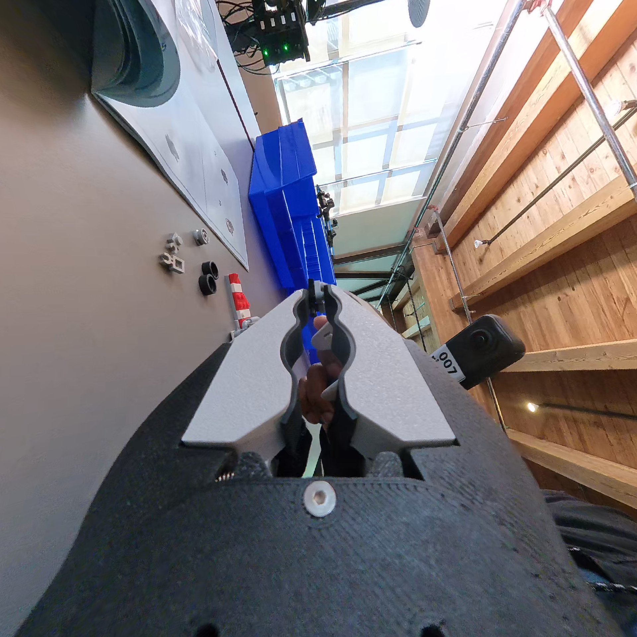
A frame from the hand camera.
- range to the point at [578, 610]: 4.1 centimeters.
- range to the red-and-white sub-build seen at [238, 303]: 23.4 centimeters.
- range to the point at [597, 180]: 243.5 centimeters.
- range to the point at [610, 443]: 280.8 centimeters.
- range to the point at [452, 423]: 6.8 centimeters.
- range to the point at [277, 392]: 7.6 centimeters.
